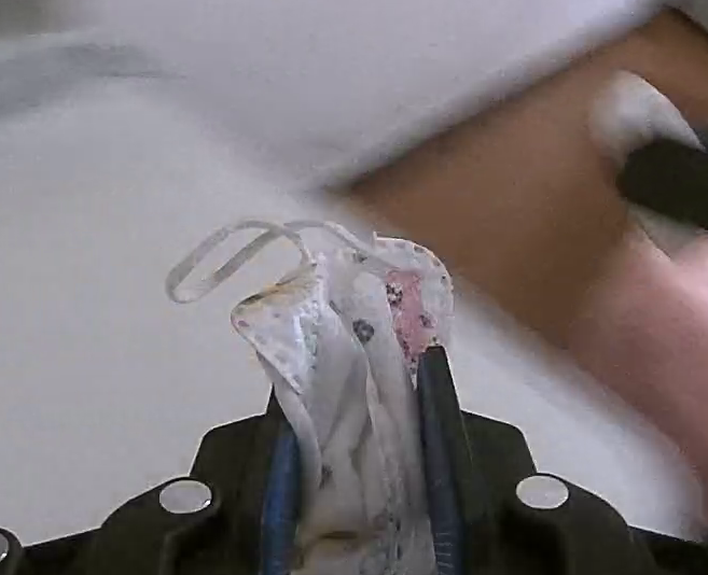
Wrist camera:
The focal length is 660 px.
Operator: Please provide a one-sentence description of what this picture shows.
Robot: A gripper holds a crumpled fabric item with a thin loop above a pale surface, while a brown area and other blurred shapes are visible to the right.
Operator: Report the depth value at the crumpled patterned face mask at (x=352, y=360). I need it in centimeters. Round it.
Robot: 12
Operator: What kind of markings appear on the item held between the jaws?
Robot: Small dark printed motifs and dots
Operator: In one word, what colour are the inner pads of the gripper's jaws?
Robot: Blue
Operator: What's the z-distance of the point at (x=404, y=103) from the camera? I need it in centimeters. Round it.
Robot: 125
